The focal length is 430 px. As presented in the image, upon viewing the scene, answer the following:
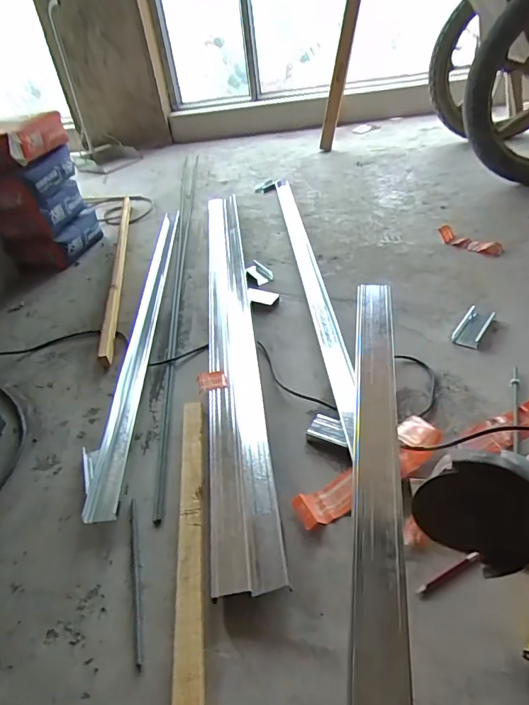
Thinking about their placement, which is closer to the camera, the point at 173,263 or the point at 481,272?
the point at 481,272

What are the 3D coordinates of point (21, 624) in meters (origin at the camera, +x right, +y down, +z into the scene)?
(-0.308, 0.345, 0.550)

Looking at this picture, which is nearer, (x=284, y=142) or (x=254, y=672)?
(x=254, y=672)

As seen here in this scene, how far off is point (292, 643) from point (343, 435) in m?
0.298

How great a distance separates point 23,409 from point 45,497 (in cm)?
23.2

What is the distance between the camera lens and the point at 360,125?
2.155 metres

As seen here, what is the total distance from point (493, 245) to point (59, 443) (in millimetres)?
1113

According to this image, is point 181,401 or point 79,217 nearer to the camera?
point 181,401

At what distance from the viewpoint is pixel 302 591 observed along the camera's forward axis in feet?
1.760

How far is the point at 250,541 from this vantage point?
0.570 metres

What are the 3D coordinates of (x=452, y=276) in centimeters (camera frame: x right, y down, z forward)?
(45.1, -18.3, 103.9)

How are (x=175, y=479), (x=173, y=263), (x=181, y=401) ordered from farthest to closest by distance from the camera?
1. (x=173, y=263)
2. (x=181, y=401)
3. (x=175, y=479)

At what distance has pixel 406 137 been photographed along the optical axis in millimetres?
1985

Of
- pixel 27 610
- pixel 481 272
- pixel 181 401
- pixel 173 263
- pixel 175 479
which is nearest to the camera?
pixel 27 610

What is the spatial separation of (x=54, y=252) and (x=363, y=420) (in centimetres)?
104.2

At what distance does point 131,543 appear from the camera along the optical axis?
615 millimetres

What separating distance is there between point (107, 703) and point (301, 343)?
654mm

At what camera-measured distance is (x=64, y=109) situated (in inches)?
84.70

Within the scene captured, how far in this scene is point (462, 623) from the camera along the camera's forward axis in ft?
1.613

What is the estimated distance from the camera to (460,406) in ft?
2.412

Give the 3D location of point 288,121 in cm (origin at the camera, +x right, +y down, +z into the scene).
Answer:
(12.8, -124.4, 233.5)

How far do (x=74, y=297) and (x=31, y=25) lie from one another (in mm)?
1633

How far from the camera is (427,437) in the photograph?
0.644 metres
